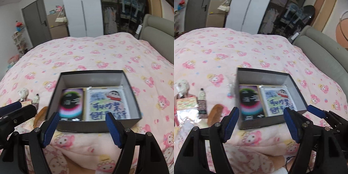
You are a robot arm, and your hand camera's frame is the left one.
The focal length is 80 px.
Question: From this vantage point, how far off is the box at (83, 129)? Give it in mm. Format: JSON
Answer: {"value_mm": 247}

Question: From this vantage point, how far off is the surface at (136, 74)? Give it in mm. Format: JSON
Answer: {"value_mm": 460}

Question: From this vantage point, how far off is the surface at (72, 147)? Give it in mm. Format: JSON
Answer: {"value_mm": 234}

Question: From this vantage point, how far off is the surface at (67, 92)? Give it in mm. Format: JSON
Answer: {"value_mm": 375}

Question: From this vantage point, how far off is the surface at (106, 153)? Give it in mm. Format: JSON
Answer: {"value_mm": 205}

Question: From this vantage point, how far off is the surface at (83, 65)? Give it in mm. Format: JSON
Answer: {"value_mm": 569}

